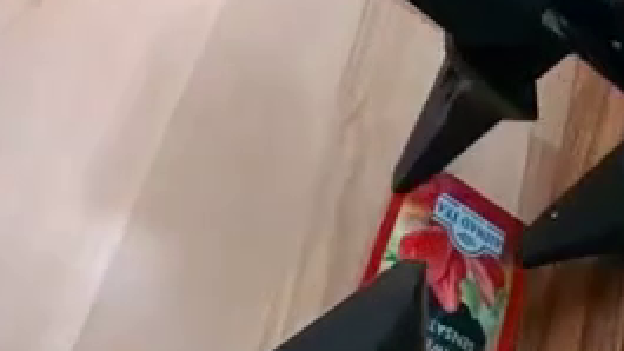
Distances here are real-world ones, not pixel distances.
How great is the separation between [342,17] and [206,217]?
0.311ft

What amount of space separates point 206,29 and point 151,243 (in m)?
0.072

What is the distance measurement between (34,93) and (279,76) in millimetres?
74

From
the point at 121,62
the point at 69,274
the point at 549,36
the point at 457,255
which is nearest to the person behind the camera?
the point at 549,36

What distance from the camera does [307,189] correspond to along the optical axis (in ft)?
0.831

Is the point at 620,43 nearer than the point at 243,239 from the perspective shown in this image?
Yes

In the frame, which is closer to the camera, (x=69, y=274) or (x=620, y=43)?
(x=620, y=43)

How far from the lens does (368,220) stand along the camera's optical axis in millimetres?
261

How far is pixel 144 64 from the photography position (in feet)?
0.788

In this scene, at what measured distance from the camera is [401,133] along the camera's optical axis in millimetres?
280

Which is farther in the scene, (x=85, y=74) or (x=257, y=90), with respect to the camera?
(x=257, y=90)

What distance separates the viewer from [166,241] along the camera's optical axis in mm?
226

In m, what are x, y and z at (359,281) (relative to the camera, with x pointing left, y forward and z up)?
(-0.016, 0.252, -0.034)

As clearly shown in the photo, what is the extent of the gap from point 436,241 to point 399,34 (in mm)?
83

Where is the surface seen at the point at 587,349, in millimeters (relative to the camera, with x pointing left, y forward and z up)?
(-92, 244, -59)

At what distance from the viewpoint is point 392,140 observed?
27.7cm

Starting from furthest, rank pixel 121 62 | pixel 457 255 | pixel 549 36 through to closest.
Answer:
pixel 457 255
pixel 121 62
pixel 549 36

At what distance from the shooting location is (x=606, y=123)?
0.303 metres

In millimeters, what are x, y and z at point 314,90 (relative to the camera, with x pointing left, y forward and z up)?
(-2, 267, 29)

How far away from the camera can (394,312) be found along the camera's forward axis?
0.282ft

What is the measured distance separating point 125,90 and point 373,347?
0.567 ft

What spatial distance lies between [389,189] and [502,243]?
0.165 feet

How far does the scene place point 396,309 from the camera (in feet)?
0.284
